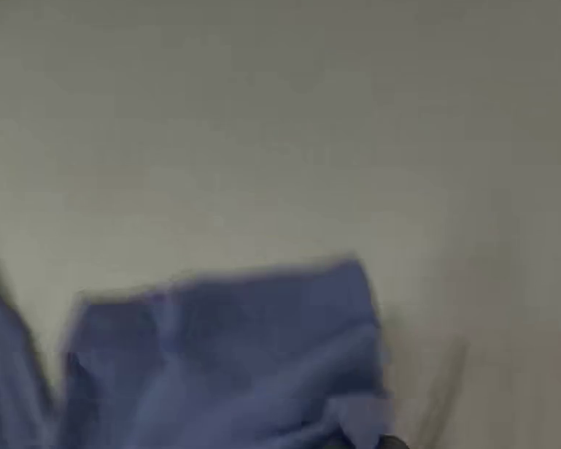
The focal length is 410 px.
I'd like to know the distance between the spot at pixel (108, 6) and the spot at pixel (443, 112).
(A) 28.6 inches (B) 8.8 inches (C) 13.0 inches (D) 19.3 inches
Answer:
(D) 19.3 inches
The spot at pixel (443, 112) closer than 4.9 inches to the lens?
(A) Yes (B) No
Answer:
(B) No
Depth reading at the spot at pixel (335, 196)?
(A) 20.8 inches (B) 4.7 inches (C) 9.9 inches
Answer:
(C) 9.9 inches
